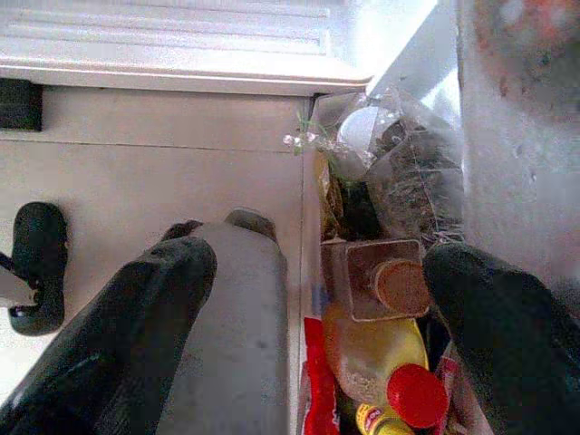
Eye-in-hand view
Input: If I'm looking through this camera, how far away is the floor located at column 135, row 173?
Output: Approx. 58.1 centimeters.
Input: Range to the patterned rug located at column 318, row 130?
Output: No patterned rug in this image.
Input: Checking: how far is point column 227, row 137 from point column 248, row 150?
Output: Approx. 4.1 centimeters.
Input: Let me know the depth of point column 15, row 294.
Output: Approx. 49.2 centimeters.
